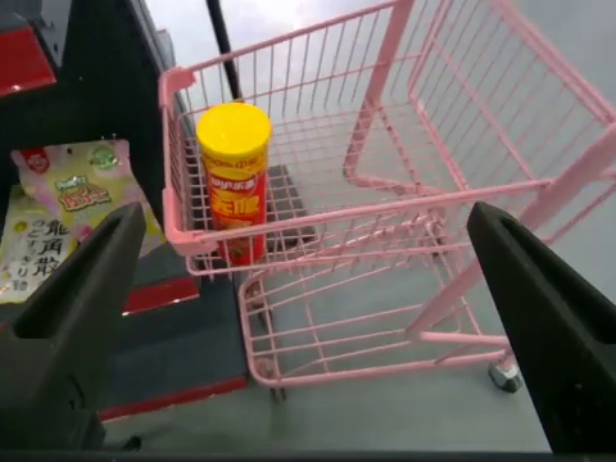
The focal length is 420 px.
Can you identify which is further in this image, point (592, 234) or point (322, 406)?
point (592, 234)

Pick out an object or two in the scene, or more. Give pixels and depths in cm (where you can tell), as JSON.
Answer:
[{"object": "red can", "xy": [232, 180], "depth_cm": 39.8}, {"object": "cart", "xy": [402, 190]}]

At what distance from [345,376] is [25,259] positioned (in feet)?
2.22

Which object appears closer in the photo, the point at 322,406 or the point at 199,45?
the point at 322,406

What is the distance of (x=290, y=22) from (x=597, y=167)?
5.892 feet

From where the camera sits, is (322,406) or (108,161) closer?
(108,161)

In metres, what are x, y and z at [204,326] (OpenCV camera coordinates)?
(-0.254, 0.235, 1.009)

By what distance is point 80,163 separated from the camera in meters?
0.55

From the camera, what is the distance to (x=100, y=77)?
0.65 meters

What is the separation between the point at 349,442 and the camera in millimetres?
973

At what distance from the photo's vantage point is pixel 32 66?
308 millimetres

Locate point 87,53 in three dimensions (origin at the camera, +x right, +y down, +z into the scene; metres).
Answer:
(-0.336, -0.271, 0.613)

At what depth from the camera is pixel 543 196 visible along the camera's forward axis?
417 mm

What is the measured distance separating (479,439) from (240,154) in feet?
3.05

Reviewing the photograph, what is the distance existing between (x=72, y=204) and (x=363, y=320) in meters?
0.76

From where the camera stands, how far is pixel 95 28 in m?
0.59

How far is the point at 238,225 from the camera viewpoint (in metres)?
0.46

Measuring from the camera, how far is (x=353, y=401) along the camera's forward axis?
40.31 inches
